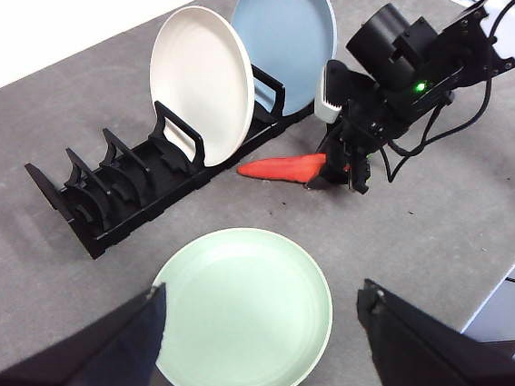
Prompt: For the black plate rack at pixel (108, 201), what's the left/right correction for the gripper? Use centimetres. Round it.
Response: left: 20

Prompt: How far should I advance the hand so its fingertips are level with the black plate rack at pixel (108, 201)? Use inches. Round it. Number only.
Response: 15

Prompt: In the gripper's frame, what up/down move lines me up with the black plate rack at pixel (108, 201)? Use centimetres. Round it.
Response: down: 10

